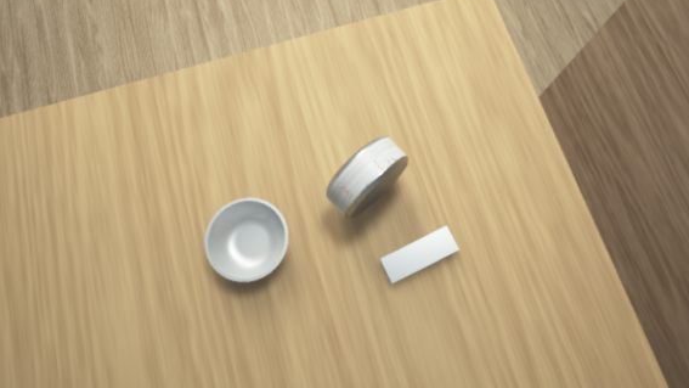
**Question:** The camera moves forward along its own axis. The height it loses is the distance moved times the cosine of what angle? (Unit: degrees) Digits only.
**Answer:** 12

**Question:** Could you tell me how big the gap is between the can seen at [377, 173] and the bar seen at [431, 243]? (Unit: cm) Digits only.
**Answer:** 4.9

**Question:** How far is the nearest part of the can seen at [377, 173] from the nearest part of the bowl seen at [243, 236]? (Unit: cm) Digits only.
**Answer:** 4.8

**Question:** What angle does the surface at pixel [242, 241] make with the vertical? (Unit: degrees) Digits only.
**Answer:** 90

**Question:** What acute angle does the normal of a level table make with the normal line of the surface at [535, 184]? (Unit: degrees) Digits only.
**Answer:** 0

